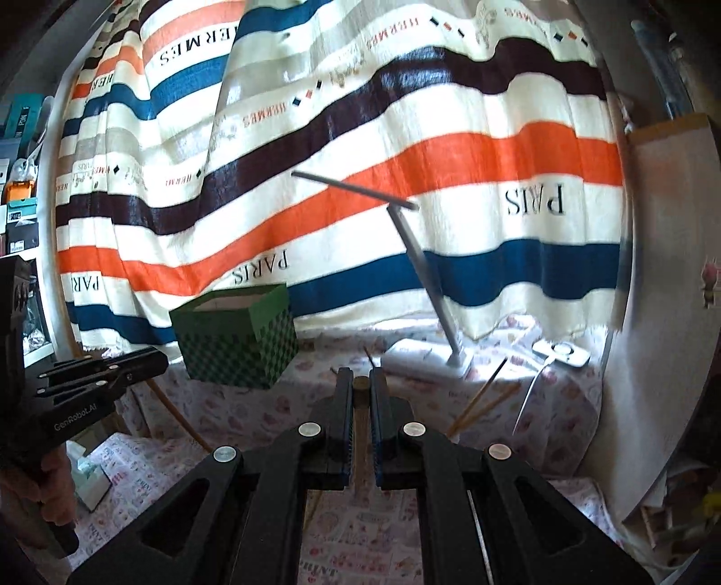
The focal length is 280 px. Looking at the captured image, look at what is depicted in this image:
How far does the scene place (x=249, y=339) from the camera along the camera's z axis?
0.361 m

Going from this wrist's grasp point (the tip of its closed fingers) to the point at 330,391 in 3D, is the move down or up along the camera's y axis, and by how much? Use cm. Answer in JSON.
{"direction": "down", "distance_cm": 9.4}

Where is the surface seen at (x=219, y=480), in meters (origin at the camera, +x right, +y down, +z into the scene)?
(-0.035, 0.044, 0.051)

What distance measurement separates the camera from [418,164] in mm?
301

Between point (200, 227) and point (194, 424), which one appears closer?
point (200, 227)

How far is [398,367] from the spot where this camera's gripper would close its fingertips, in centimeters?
27.3

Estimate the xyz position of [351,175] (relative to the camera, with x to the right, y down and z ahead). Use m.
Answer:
(-0.013, -0.196, 0.392)

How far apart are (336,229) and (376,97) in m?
0.220

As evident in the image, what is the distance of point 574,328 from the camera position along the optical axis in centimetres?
25.6

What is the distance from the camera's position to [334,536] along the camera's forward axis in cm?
26.3

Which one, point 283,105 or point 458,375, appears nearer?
point 458,375

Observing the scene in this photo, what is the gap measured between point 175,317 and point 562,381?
610mm

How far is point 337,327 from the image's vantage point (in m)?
0.489

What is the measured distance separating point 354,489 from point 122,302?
579 mm

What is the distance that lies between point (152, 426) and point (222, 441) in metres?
0.251

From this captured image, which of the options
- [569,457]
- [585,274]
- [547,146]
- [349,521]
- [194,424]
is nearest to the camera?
[547,146]

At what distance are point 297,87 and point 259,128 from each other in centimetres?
10.8

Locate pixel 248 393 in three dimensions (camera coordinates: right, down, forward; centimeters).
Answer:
(-18.9, 15.3, 42.3)

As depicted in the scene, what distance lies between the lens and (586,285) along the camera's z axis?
24.7 centimetres

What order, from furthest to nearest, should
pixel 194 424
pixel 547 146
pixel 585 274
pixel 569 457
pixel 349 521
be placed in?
pixel 194 424 > pixel 569 457 > pixel 349 521 > pixel 585 274 > pixel 547 146

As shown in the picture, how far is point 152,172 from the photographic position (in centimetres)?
40.1

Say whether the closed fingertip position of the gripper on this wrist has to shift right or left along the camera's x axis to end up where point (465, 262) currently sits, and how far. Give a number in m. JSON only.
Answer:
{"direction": "right", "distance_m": 0.120}

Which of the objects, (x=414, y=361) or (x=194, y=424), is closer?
(x=414, y=361)

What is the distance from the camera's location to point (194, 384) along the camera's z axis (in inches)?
17.52

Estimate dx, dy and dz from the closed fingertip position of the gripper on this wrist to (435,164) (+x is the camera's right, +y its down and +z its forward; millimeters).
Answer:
(84, -195, 151)

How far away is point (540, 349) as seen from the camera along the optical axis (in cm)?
36.9

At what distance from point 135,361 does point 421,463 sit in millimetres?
193
